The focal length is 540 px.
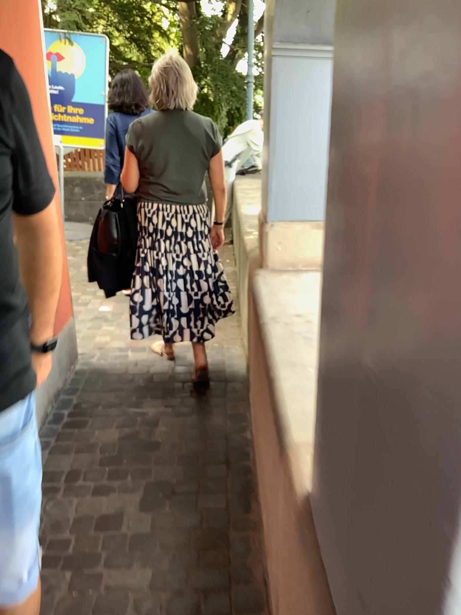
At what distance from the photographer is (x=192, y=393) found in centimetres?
284

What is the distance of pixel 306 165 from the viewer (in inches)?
94.7

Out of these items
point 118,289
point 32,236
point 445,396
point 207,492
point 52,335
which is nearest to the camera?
point 445,396

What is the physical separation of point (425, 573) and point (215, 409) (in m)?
2.28

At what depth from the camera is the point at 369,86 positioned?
597 mm

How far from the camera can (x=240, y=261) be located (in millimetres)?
3546

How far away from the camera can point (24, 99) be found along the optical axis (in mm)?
943

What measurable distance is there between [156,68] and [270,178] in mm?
770

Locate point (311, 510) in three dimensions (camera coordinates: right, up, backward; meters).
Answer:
(0.15, -0.38, -1.01)

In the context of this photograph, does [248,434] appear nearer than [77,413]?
Yes

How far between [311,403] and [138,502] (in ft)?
3.56

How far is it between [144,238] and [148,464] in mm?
1123

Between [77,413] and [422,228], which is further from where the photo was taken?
[77,413]

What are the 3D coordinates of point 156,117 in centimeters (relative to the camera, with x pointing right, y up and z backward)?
(-35, 91, -258)

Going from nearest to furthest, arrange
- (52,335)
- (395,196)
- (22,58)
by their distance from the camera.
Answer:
(395,196)
(52,335)
(22,58)

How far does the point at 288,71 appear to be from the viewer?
2.27 m

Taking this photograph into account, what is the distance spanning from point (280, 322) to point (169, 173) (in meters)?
1.15

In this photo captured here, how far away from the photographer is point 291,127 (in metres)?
2.34

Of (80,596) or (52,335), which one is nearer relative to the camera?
(52,335)

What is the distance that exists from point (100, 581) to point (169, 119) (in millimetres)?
1961

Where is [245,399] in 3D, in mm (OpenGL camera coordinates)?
(78, -472, -2821)

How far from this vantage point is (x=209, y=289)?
283 centimetres

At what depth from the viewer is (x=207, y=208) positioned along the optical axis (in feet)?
9.30
